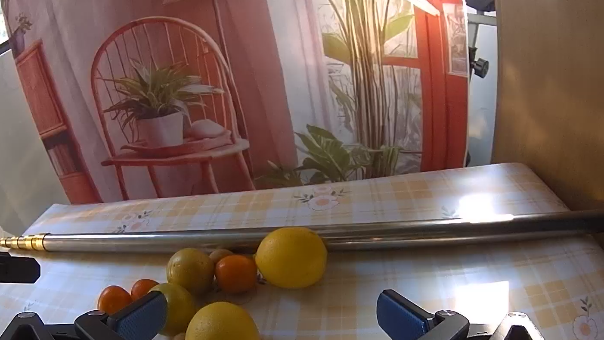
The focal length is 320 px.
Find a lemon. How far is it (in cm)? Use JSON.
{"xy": [290, 255], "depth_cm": 26.5}
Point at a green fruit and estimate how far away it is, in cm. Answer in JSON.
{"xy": [190, 266], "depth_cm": 28.5}
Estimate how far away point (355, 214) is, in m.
0.37
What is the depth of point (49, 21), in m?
0.60
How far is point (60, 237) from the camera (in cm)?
41.1
